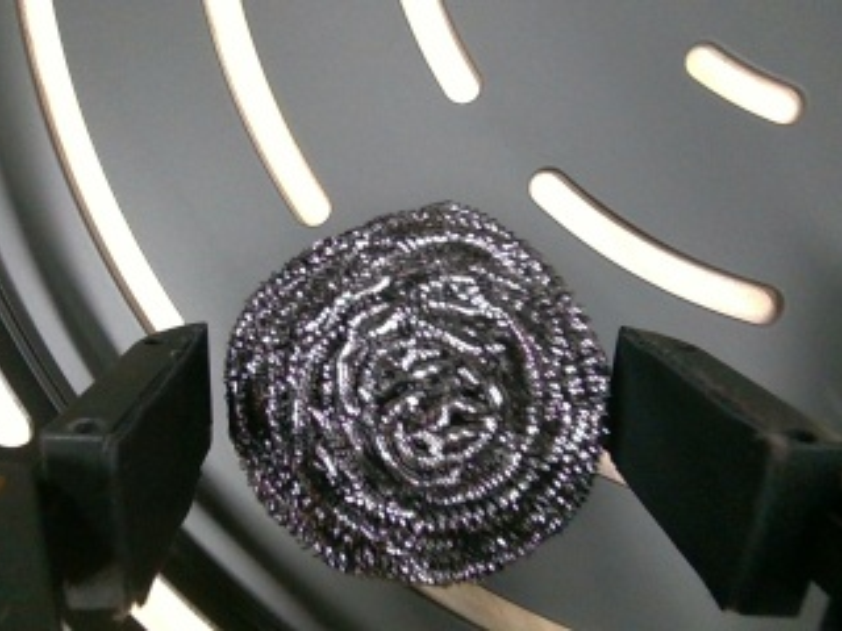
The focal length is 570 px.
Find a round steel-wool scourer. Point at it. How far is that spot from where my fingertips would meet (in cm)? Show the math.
Where the fingertips would meet: pixel (396, 348), depth: about 11.2 cm
Round steel-wool scourer: pixel (417, 366), depth: about 7.2 cm
Forward = object depth - fingertip depth = 7.2 - 11.2 = -4.0 cm
Right of the fingertips: about -0.1 cm
Down from the fingertips: about 0.0 cm
Straight-line distance = sqrt(forward^2 + right^2 + down^2) = sqrt((-4.0)^2 + (-0.1)^2 + 0.0^2) = 4.0 cm
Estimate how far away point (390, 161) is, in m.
0.12
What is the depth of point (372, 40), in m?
0.12
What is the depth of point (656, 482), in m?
0.08
